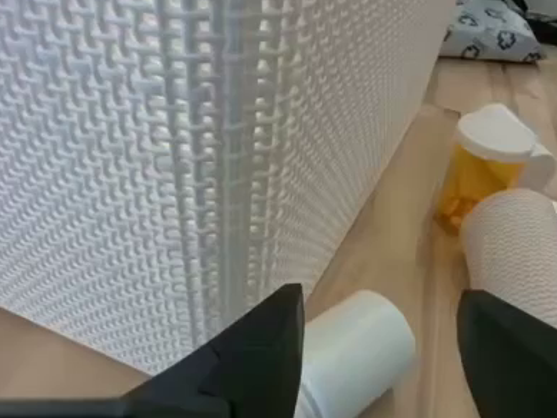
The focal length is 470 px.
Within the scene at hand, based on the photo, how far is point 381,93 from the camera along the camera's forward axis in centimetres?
22.7

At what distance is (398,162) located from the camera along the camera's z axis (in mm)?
359

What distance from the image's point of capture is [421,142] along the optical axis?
1.257 ft

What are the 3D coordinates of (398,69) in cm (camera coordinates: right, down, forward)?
(6.5, -7.5, 24.4)

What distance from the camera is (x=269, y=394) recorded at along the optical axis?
2.92 inches

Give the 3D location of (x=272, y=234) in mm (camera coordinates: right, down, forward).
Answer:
(-1, 8, 145)

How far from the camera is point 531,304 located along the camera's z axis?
207 mm

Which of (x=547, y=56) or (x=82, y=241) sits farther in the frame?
(x=547, y=56)

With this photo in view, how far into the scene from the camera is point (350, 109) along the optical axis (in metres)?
0.177

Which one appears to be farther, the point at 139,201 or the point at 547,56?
the point at 547,56

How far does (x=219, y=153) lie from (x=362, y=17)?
2.78 inches

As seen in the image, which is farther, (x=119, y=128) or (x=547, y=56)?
(x=547, y=56)

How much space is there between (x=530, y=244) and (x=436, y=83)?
30.8 cm

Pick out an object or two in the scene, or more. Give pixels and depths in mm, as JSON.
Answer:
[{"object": "small white bottle", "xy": [357, 362], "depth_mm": 186}, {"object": "white cap", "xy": [494, 129], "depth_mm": 307}, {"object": "beige roll", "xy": [536, 271], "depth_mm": 220}]

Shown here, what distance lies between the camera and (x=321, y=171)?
6.81 inches

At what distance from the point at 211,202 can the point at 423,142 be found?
0.982 feet

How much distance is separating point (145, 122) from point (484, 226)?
0.196 metres

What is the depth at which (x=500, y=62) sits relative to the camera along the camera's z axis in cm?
56.1
